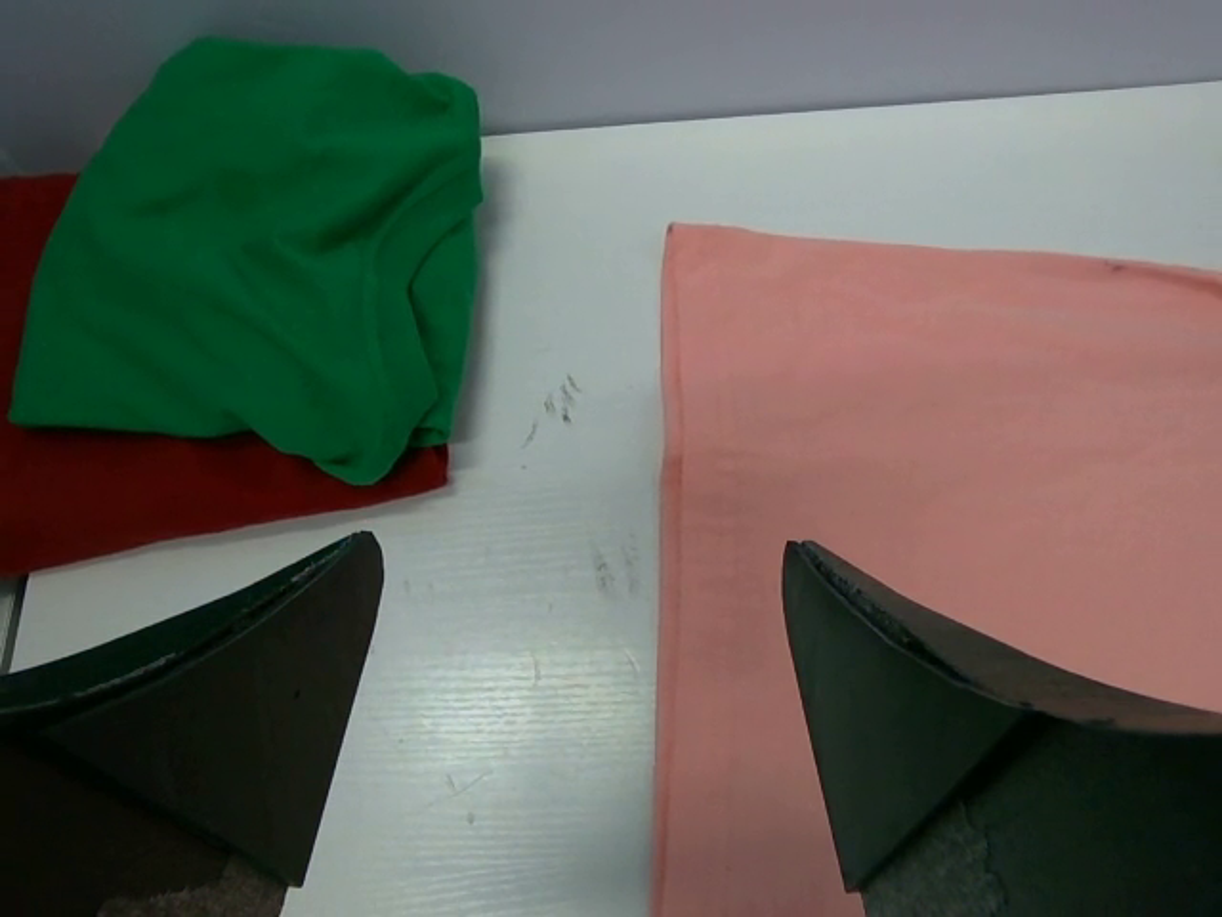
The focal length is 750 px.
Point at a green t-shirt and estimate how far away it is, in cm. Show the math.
Pixel: (256, 268)
Edges: (62, 214), (474, 286)
Size in the image = sqrt((474 - 62)^2 + (286 - 214)^2) = 418 px
True size ≈ 18.7 cm
Distance = focal length * true size / size in the image = 750 * 18.7 / 418 = 33.6 cm
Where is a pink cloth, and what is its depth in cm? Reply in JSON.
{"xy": [990, 425], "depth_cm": 35.3}
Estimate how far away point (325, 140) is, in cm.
32.7
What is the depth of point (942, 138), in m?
0.419
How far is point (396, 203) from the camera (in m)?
0.338
